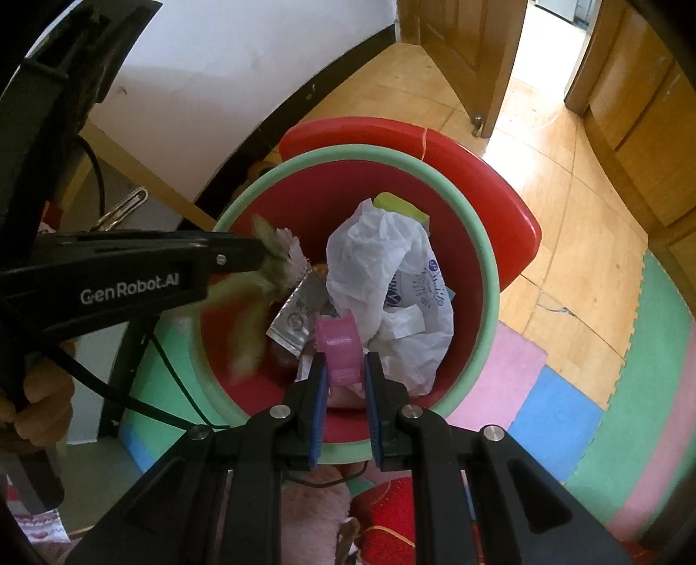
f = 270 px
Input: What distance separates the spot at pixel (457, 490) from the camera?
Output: 4.4 centimeters.
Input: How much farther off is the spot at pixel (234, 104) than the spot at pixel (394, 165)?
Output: 39.9 centimeters.
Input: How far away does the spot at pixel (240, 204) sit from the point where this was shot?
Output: 21.8 centimeters.
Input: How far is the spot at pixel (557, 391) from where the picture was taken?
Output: 51.9 centimeters.
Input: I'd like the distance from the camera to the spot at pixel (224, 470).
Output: 6.1 centimeters.
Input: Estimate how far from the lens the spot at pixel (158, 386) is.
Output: 72.9 centimeters.
